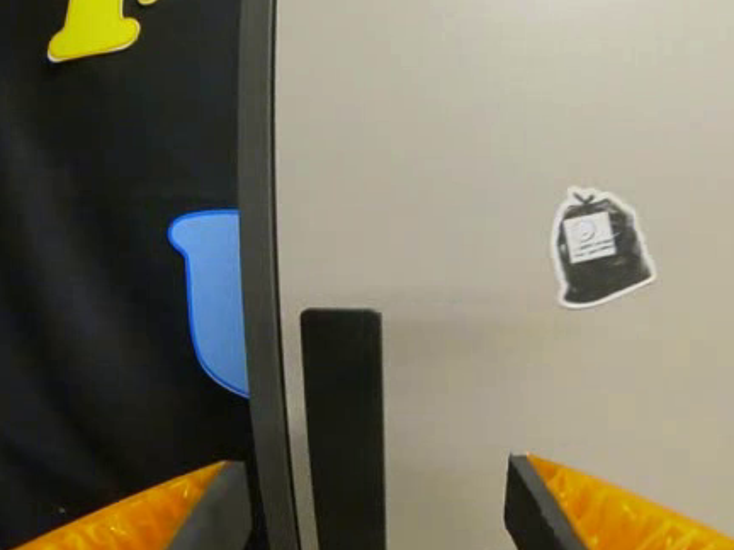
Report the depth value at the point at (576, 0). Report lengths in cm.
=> 19.3 cm
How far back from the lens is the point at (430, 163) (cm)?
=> 21.8 cm
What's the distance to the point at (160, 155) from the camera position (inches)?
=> 28.1 in
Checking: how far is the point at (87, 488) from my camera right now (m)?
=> 0.783 m
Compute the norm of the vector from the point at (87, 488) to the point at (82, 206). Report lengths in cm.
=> 52.8 cm
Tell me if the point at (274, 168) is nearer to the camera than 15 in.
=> Yes
